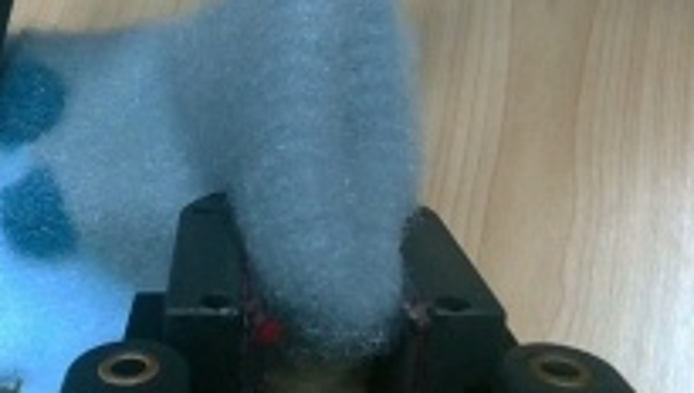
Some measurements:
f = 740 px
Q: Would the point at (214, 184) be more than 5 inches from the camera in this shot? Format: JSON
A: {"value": false}
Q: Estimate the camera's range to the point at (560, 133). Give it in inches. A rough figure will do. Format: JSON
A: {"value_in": 9}
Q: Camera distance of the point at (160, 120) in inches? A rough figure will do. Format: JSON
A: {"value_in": 4}
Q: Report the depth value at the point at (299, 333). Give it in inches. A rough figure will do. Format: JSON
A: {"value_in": 3}
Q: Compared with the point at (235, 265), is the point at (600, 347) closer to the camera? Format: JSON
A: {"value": false}
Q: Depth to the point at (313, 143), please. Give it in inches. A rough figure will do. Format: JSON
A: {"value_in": 3}
